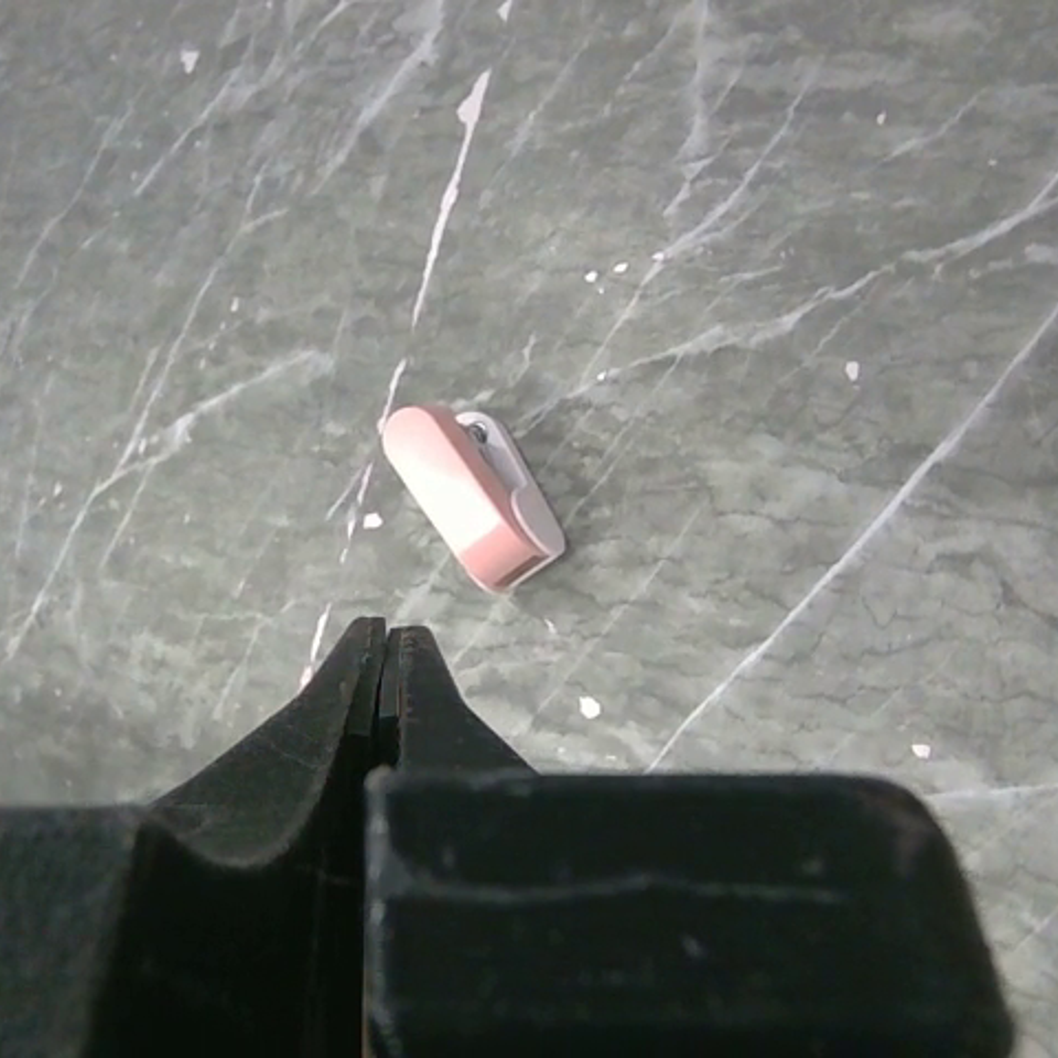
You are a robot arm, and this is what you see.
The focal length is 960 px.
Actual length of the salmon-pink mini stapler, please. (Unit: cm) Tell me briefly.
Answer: Measured end to end, the salmon-pink mini stapler is approximately 6.5 centimeters.
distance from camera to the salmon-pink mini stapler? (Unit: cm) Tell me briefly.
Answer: The estimated depth of the salmon-pink mini stapler from the camera is 30.3 centimeters.
